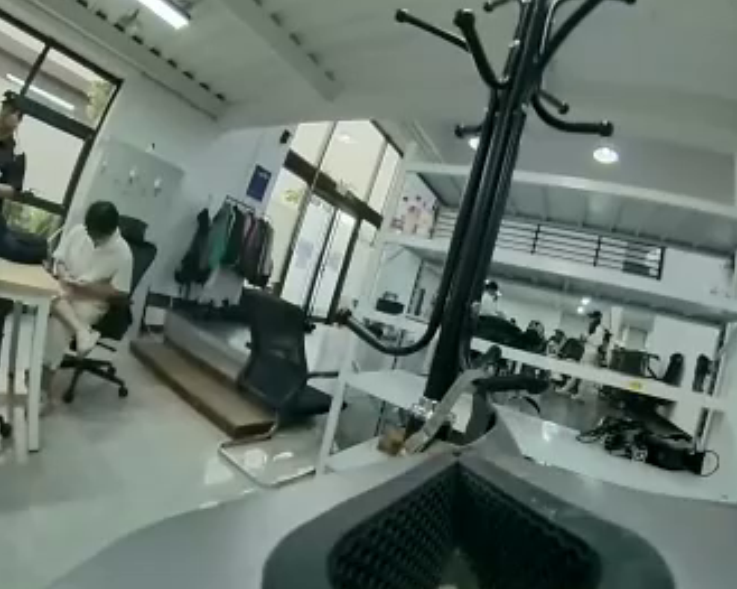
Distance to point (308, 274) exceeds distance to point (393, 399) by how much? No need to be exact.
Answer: 326cm.
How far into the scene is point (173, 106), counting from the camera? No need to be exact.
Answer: 337cm.
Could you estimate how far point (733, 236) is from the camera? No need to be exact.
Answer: 103cm.
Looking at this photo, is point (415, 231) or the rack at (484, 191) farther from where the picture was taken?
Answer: Point (415, 231).
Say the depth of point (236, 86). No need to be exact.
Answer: 334cm.
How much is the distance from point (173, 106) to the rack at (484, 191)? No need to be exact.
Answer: 429cm.
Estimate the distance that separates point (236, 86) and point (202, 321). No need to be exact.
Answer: 266cm.
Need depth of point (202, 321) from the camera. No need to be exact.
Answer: 401cm.
